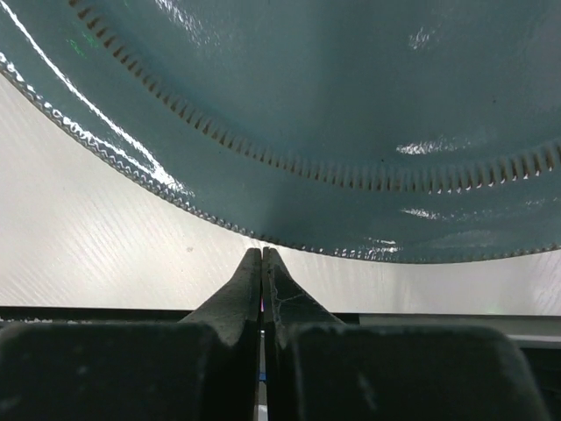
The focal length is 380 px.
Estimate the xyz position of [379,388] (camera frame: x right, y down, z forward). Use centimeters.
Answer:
(0.8, 1.4, 3.1)

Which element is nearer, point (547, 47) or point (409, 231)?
point (547, 47)

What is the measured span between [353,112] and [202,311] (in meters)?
0.067

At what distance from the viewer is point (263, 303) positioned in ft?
0.309

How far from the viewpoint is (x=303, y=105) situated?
107 mm

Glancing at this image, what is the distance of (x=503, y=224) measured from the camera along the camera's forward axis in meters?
0.112

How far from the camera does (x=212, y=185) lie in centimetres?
11.7

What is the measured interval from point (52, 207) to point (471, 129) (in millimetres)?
165

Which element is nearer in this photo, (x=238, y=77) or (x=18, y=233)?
(x=238, y=77)

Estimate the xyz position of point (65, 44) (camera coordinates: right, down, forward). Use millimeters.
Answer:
(-56, -43, 95)

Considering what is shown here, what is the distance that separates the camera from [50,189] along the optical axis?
0.507ft

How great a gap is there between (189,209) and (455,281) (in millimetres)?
116

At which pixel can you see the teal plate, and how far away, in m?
(422,96), 0.101 m

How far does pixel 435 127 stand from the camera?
106mm

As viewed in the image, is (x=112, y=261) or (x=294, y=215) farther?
(x=112, y=261)

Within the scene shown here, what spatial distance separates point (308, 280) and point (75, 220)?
10.9 cm

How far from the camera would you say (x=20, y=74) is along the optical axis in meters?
0.096

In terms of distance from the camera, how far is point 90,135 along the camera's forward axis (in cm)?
10.6
